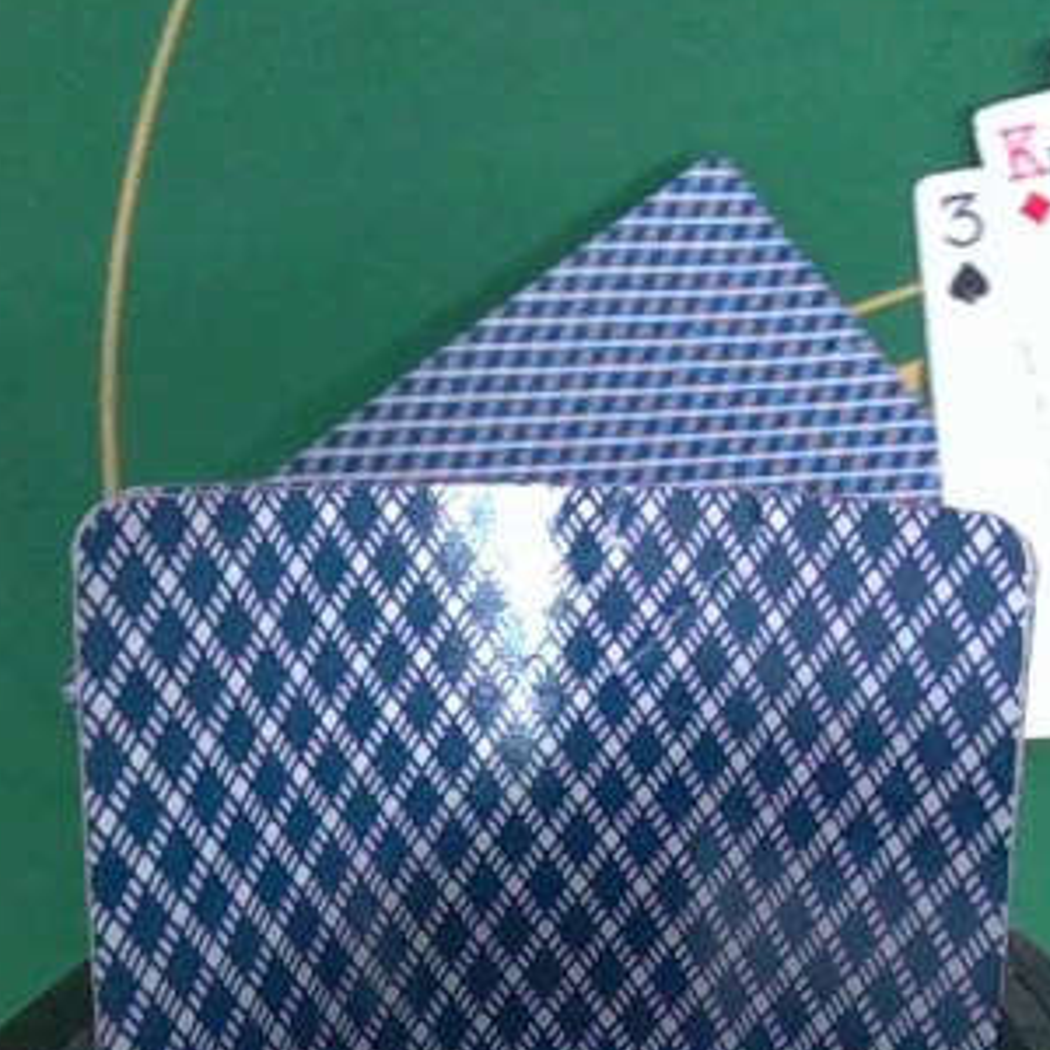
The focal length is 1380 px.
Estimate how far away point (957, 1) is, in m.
0.214
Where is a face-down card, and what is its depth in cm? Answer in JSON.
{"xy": [554, 936], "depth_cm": 7.9}
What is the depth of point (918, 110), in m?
0.211
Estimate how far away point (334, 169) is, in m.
0.217
